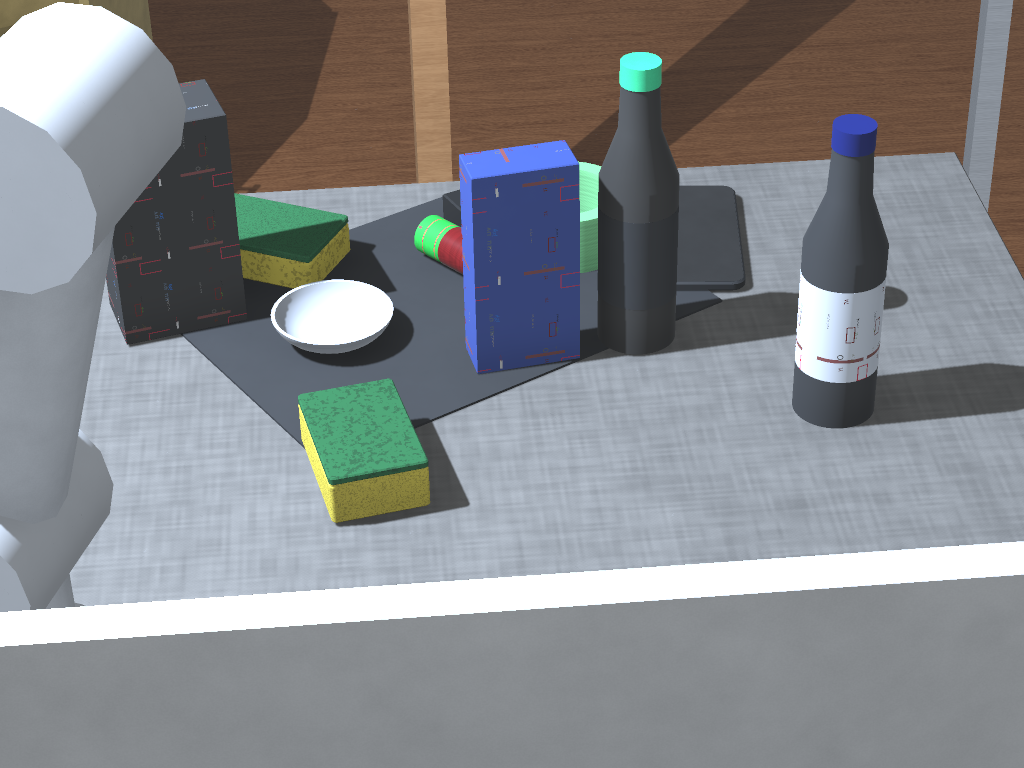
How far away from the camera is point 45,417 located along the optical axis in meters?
1.164

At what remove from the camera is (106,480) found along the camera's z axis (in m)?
1.284

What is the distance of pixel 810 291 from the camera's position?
4.980 ft

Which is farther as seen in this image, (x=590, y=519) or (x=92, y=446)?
(x=590, y=519)

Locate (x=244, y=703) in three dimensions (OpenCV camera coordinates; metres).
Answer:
(-0.103, 0.123, 0.831)

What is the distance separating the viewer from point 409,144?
12.305 ft

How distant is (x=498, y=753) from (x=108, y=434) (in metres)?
0.785

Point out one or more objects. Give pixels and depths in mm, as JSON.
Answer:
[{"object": "bowl", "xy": [332, 315], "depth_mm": 1696}, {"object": "bottle", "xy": [638, 219], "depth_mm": 1583}]

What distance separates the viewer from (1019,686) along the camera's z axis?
86.1 cm

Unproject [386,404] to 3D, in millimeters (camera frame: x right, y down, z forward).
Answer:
(-89, 14, 1532)

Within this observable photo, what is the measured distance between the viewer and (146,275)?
164.7 centimetres

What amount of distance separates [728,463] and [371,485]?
0.844ft

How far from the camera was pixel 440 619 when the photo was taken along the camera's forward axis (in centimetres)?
81.6

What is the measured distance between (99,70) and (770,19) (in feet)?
10.498

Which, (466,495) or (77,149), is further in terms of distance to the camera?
(466,495)

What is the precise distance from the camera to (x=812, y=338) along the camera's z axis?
1535 mm

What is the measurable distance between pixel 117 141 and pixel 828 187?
593mm

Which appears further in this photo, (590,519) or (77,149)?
(590,519)
